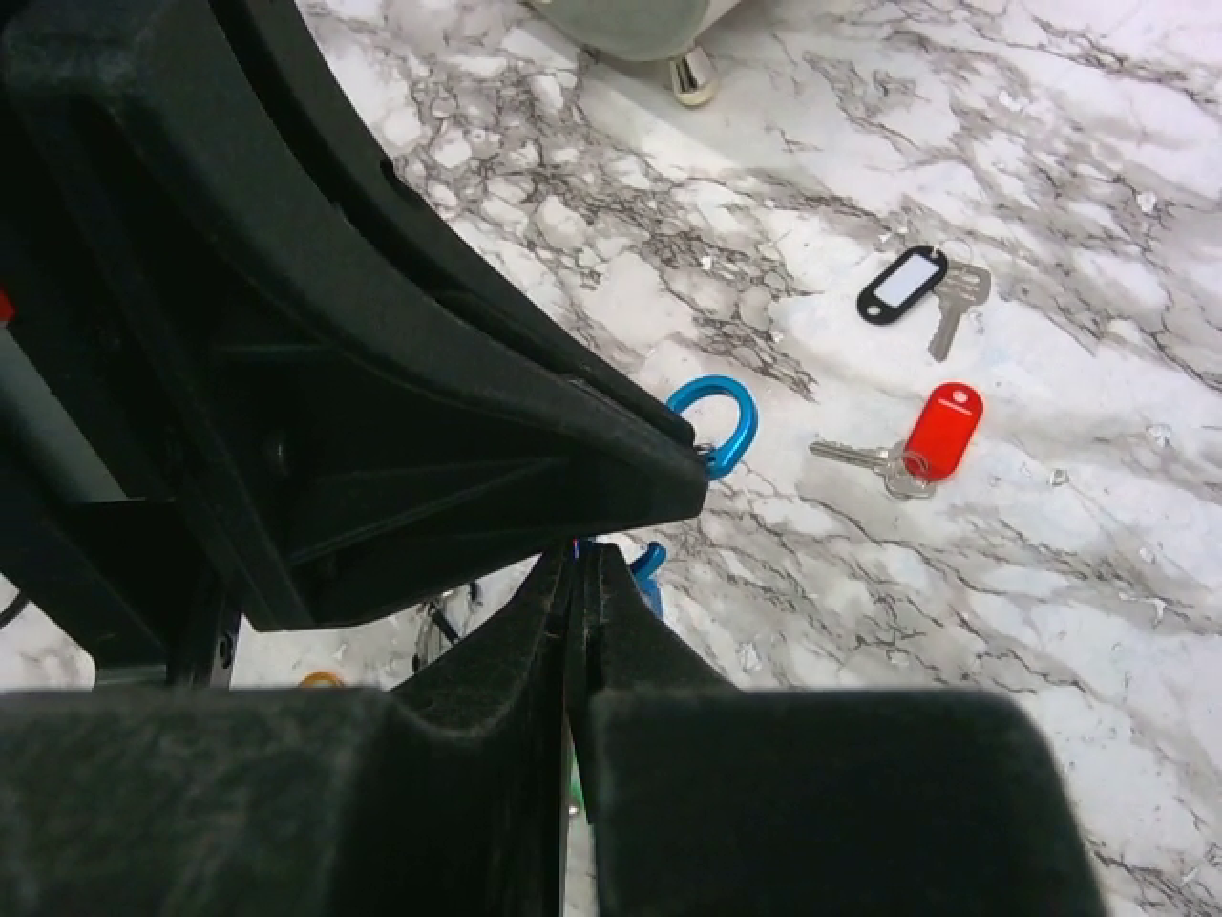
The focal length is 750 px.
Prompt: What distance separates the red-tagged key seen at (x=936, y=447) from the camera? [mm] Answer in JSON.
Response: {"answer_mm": 312}

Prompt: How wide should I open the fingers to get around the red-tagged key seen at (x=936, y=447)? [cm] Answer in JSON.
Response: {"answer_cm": 2.1}

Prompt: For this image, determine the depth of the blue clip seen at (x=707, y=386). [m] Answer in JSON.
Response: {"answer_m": 0.170}

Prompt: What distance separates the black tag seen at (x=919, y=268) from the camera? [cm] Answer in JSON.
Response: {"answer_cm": 34.7}

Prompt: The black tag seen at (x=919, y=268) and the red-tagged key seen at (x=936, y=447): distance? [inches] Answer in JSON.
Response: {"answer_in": 3.6}

